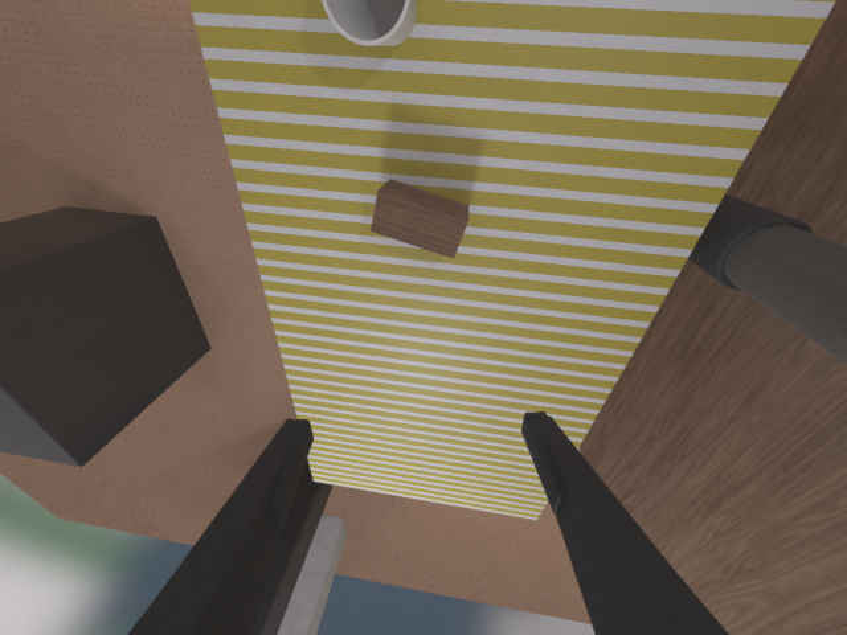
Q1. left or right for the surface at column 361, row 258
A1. left

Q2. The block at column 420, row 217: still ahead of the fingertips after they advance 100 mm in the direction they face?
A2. yes

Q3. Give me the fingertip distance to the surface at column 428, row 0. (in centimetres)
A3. 38.8 cm

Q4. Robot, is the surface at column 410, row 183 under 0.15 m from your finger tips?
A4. no

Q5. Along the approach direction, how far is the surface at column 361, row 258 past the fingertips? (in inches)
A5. 14.7 in

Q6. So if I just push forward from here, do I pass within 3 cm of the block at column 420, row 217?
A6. yes

